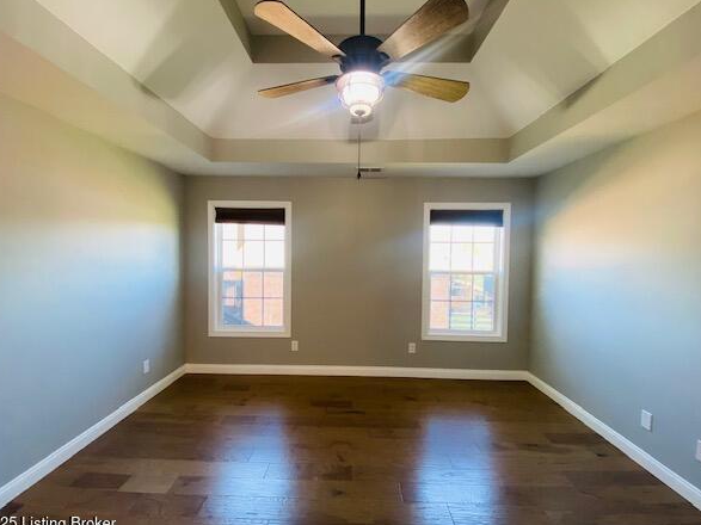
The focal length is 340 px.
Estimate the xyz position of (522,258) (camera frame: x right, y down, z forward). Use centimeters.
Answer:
(202, -5, 402)

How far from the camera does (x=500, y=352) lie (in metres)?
4.04

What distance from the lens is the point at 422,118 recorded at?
10.6 feet

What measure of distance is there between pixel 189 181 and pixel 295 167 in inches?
54.9

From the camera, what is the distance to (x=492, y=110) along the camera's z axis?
310cm

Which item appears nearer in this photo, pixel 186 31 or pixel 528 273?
pixel 186 31

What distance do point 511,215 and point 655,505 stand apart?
2.78m

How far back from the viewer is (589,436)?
2.84 metres

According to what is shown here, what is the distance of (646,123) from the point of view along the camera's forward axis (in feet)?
7.53

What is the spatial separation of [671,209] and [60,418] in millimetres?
4383

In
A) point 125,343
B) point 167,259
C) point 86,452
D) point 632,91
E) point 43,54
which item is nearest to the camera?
point 43,54

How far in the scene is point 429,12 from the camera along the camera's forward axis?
4.34 feet

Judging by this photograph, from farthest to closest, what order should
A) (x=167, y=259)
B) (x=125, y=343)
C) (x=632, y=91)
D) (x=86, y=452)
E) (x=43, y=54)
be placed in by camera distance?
(x=167, y=259)
(x=125, y=343)
(x=86, y=452)
(x=632, y=91)
(x=43, y=54)

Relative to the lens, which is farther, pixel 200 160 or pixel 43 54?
pixel 200 160

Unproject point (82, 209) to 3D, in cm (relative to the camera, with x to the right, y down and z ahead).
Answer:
(-200, -40, 250)

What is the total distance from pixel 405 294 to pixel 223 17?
10.1 ft

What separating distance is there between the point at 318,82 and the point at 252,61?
1.29 m

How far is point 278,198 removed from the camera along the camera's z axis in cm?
400

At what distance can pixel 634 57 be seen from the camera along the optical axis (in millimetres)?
1880

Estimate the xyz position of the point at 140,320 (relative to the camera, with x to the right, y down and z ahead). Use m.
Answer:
(-2.01, 0.55, 3.21)

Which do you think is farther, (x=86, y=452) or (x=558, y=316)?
(x=558, y=316)

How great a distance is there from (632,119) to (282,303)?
11.6ft

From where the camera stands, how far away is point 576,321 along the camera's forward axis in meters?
3.23
